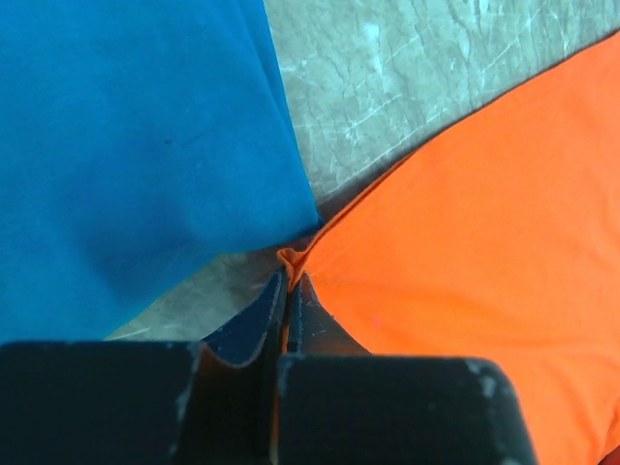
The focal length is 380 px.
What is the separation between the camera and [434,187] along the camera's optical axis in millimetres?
222

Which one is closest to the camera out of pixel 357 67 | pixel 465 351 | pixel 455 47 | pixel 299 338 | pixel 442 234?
pixel 299 338

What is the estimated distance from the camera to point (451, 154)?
22.3 cm

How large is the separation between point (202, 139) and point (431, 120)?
13.6cm

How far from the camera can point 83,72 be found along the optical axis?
0.356 feet

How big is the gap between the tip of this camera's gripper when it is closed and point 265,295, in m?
0.037

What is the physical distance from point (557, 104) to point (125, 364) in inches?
12.25

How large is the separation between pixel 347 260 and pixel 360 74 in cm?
9.3

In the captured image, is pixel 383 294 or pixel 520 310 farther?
pixel 520 310

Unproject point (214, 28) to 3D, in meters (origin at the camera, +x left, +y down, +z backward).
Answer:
(0.030, -0.067, -0.122)

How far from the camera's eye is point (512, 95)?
235 mm

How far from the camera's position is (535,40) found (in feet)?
0.762

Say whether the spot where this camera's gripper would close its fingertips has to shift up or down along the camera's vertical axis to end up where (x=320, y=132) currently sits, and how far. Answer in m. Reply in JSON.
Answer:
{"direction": "up", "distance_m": 0.066}

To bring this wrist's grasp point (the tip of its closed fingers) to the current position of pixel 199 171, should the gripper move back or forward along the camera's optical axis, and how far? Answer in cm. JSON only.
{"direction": "back", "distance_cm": 2.1}

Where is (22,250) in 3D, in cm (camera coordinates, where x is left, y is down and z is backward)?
(8.5, 0.5, -11.1)

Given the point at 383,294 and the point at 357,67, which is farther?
the point at 383,294

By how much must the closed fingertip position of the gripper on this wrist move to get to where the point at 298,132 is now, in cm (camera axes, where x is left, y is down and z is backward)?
(-0.1, -6.4, -2.3)

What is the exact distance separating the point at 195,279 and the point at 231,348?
10.0cm

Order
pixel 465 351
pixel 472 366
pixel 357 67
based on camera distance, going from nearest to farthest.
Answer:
1. pixel 472 366
2. pixel 357 67
3. pixel 465 351

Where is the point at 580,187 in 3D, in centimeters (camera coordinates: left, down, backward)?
(-22.0, -3.8, -30.2)

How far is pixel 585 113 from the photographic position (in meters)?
0.277

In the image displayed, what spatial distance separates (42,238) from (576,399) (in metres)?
0.417

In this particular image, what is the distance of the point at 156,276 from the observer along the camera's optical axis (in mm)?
138

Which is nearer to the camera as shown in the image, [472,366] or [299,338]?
[472,366]

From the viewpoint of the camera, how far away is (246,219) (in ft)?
0.457

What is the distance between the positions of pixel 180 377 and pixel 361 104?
6.84 inches

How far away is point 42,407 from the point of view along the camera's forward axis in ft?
0.100
